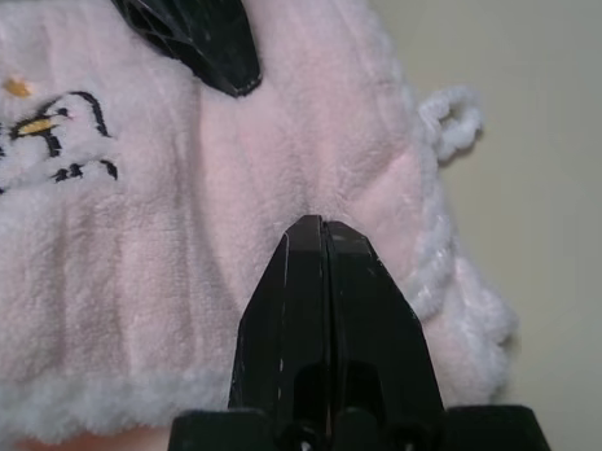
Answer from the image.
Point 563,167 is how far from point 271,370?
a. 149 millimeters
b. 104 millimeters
a

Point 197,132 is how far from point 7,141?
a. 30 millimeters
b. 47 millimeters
b

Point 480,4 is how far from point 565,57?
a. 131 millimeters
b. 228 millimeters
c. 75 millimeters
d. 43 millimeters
d

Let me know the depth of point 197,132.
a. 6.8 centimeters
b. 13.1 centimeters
b

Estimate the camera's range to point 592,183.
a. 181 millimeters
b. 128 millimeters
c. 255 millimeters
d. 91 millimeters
a

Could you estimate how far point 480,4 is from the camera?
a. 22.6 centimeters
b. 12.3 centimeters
a

